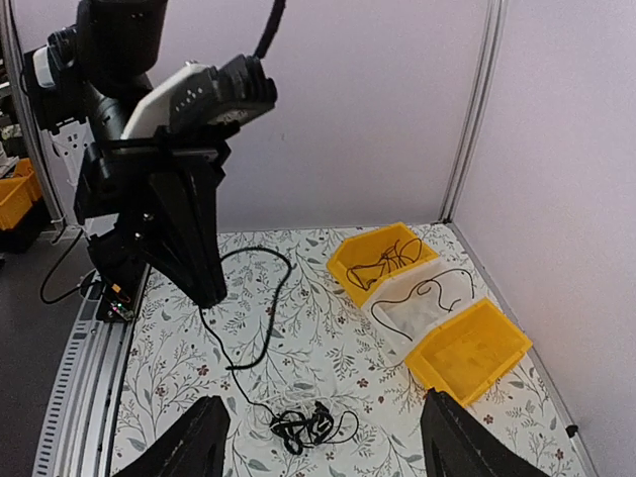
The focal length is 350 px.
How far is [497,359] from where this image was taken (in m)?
0.523

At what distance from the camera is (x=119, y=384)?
0.453 meters

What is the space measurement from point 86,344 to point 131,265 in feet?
0.577

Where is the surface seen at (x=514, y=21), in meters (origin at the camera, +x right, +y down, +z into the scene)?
(0.403, -0.444, 0.530)

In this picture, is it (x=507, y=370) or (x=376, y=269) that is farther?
(x=376, y=269)

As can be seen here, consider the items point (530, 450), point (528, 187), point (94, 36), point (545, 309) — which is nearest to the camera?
point (94, 36)

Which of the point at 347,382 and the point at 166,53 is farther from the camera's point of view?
the point at 166,53

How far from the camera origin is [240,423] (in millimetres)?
432

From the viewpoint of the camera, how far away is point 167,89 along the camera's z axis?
5.90 inches

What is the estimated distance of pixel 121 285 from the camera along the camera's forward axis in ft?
1.883

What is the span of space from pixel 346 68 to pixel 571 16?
448 mm

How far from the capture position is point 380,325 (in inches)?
21.30

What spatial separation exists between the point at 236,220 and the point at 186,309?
0.976 feet

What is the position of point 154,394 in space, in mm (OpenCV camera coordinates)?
(-250, 239, 449)

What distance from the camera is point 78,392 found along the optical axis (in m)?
0.421

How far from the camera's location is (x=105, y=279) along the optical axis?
55.7 cm

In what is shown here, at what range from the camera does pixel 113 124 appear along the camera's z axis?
0.189 metres

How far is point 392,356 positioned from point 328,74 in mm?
542

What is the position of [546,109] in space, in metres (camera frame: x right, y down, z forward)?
(0.416, -0.234, 0.501)

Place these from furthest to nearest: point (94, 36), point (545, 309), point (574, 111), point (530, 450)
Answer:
point (545, 309) > point (574, 111) > point (530, 450) > point (94, 36)

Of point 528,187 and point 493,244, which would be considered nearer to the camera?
point 528,187

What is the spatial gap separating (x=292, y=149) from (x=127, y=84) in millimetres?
554

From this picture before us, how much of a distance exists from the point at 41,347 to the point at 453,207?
3.260 feet
